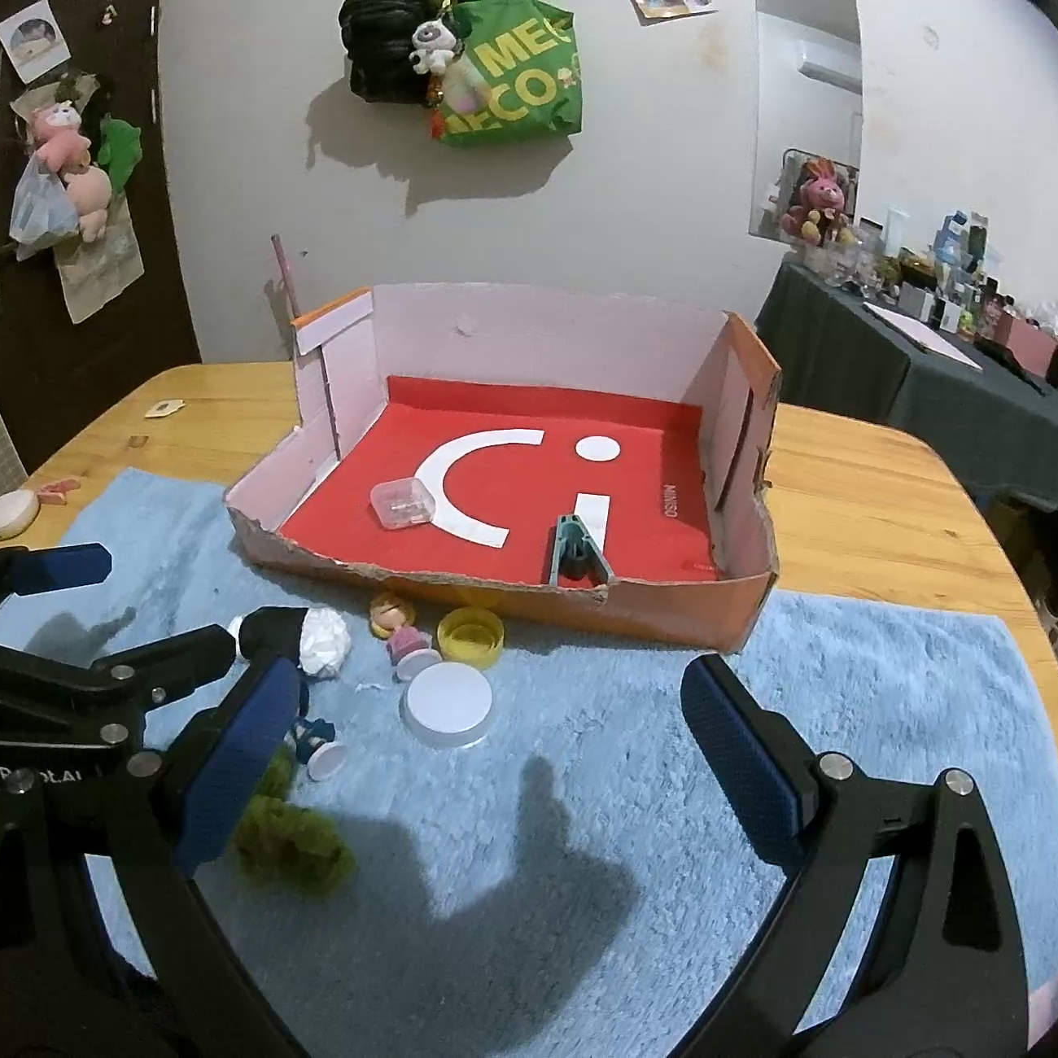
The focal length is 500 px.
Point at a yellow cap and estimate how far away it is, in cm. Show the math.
Position in the image: (470, 635)
Opposite edges: (438, 626), (503, 646)
Size in the image = sqrt((503 - 438)^2 + (646 - 626)^2) = 68 px
Actual size ≈ 3.2 cm
Distance from the camera = focal length * actual size / size in the image = 500 * 3.2 / 68 = 23.5 cm
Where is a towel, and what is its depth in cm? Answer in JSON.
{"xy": [858, 692], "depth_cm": 18.6}
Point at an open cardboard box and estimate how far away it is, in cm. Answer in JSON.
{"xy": [654, 611], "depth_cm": 20.1}
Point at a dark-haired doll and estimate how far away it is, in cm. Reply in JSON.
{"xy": [316, 744], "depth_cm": 17.8}
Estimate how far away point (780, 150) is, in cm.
79.8
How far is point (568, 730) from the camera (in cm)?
19.4
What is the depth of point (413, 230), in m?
1.172
